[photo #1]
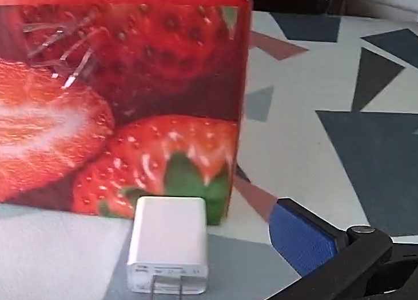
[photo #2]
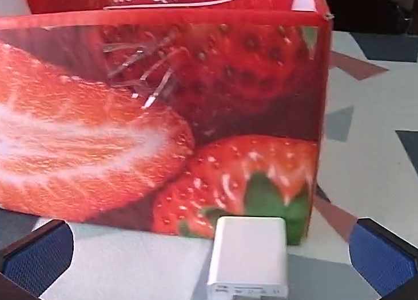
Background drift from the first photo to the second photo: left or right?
right
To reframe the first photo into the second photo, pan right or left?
left
